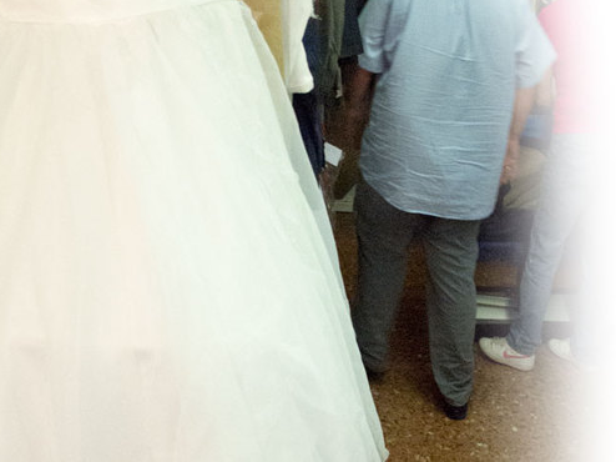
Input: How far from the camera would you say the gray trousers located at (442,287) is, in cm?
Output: That's 335.8cm.
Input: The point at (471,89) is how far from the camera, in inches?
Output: Roughly 120.6in.
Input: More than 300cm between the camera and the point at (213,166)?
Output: no
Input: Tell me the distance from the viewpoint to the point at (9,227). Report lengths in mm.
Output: Approximately 2262mm.
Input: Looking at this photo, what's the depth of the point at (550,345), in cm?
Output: The point at (550,345) sits about 375.8cm away.
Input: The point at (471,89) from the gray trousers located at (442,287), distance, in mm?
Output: Approximately 671mm.
